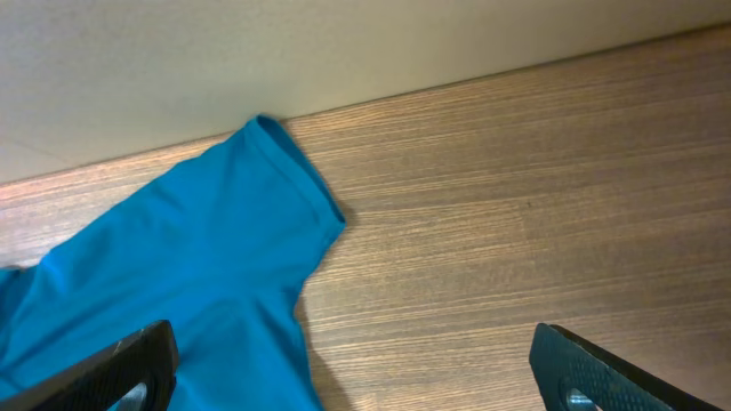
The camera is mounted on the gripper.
* **gripper tip distance to the blue fabric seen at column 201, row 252:** 32.6 cm
